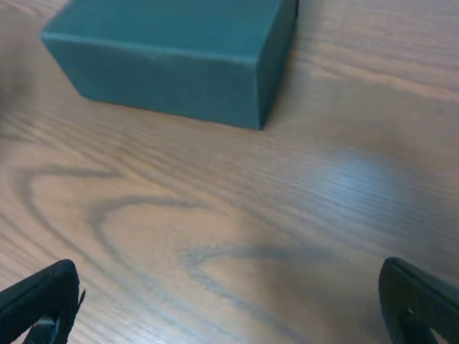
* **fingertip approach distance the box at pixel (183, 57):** 7 inches.
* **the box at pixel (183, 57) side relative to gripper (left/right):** Left.
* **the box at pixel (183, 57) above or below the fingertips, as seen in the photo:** Above.
